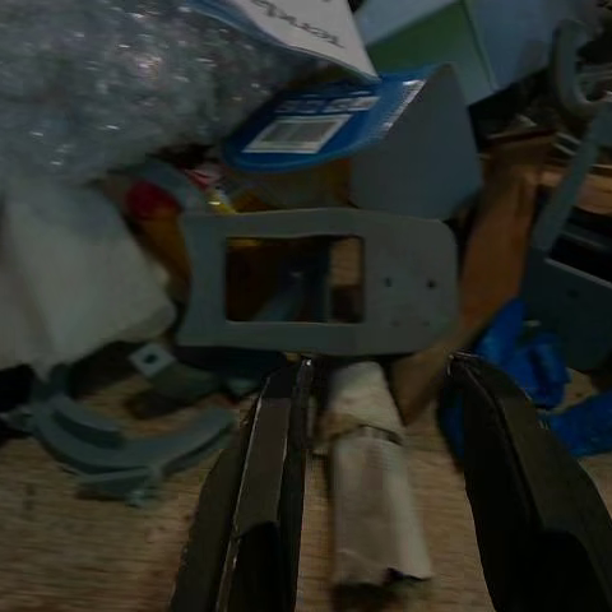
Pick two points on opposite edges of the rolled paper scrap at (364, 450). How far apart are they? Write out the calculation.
Physical span ≈ 6.6 cm
Opposite edges: (352, 364), (383, 584)
Apparent span = √((383 − 352)² + (584 − 364)²) = 222 px
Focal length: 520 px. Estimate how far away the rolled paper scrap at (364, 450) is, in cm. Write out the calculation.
Distance from the camera = focal length × physical span ÷ apparent span = 520 × 6.6 ÷ 222 = 15.5 cm
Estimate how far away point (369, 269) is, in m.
0.164
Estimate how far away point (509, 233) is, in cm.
20.7
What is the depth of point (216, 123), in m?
0.162
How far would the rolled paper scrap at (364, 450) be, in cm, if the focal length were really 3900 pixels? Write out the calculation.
Distance from the camera = focal length × physical span ÷ apparent span = 3900 × 6.6 ÷ 222 = 115.9 cm
